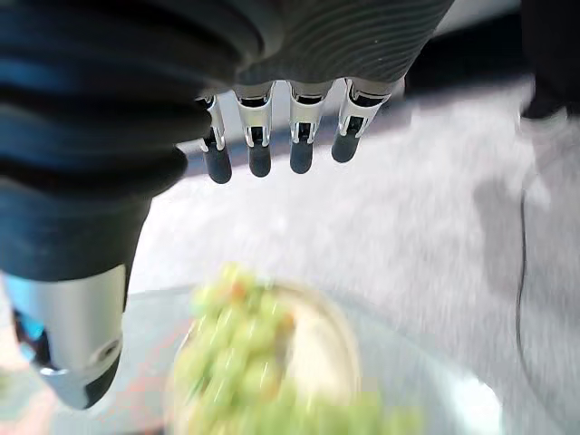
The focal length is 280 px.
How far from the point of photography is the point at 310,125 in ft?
0.54

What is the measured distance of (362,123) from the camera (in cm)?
16.0

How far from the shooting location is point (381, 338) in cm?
29.8

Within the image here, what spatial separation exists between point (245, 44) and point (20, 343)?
0.09 meters

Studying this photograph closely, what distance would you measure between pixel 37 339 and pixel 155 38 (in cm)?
7.4

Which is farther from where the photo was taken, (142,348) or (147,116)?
(142,348)

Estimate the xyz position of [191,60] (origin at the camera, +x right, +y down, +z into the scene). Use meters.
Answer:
(-0.015, -0.031, 0.053)

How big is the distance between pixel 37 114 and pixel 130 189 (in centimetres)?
1.9

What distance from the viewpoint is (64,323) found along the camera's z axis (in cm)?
7.0

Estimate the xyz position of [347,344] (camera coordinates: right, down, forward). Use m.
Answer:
(0.057, 0.091, 0.232)

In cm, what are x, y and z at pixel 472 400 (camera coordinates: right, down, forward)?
(16.7, 14.3, 24.6)

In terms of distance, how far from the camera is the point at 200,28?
0.05 metres

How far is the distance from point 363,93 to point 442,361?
0.26 meters

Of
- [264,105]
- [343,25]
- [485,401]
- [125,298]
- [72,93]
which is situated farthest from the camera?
[485,401]

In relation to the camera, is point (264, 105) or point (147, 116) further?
point (264, 105)

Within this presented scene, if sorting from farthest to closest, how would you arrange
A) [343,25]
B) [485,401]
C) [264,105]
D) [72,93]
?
[485,401], [264,105], [343,25], [72,93]

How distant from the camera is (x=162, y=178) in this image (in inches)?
2.58

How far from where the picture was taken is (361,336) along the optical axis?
306 millimetres

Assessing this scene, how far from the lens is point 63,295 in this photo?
0.06 metres

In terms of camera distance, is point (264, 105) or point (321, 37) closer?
point (321, 37)

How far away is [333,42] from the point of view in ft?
0.23

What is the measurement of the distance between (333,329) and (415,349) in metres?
0.11
